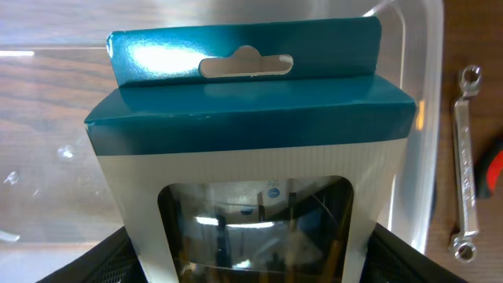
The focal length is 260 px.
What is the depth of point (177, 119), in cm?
5.5
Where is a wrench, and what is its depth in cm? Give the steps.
Position in the image: (464, 166)
Opposite edges: (464, 261), (468, 66)
Span in pixels = sqrt((468 - 464)^2 + (261 - 66)^2) = 195 px
True span: about 17.1 cm
Depth = focal length * true span / span in pixels = 260 * 17.1 / 195 = 22.8 cm
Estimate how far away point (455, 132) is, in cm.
21.0
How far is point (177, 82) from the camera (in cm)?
6.8
